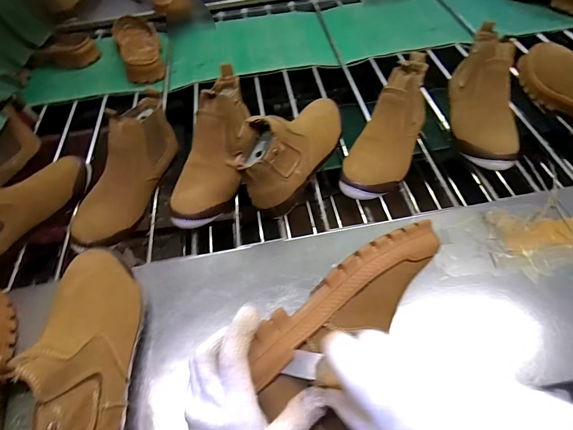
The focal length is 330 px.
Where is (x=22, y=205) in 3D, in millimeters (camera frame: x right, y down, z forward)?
(-404, -15, 501)

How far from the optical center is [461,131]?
573mm

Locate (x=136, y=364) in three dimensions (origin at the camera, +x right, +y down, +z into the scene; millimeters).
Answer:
(-178, 177, 389)

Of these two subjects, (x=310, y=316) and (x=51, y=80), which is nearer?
(x=310, y=316)

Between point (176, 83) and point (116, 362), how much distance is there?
65.0 cm

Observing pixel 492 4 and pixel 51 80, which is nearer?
pixel 51 80

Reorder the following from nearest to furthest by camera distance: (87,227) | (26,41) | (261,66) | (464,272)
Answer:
(464,272), (87,227), (261,66), (26,41)

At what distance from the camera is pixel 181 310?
42.3 cm

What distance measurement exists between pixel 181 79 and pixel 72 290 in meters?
0.58

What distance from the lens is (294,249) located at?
46.9 cm

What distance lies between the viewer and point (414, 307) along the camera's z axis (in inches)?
16.01

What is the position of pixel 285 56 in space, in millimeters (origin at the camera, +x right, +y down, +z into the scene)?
(-2, -386, 802)

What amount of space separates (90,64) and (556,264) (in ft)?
3.42

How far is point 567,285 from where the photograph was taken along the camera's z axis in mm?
403

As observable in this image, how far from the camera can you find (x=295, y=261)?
45.7 cm

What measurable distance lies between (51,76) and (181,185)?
1.956 ft

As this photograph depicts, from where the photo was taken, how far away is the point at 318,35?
86.6 centimetres

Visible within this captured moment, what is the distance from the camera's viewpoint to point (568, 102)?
59.2 cm

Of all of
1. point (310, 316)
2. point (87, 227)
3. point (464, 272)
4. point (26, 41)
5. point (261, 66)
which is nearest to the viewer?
point (310, 316)

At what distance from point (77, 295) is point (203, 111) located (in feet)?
1.01

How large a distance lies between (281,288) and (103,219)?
28.9 centimetres

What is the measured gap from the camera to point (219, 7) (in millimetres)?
990
